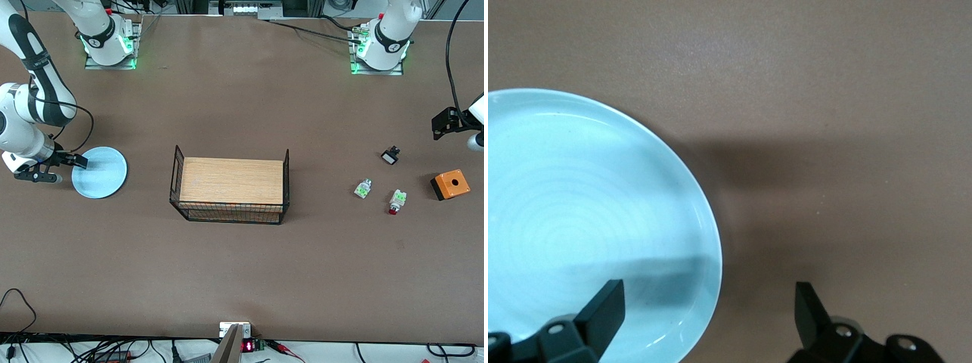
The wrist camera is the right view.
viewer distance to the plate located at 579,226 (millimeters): 173
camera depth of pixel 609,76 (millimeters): 156
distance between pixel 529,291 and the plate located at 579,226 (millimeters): 56
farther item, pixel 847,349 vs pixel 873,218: pixel 873,218
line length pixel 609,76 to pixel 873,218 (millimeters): 170
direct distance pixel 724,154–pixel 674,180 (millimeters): 32
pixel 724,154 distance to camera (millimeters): 165
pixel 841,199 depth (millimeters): 171
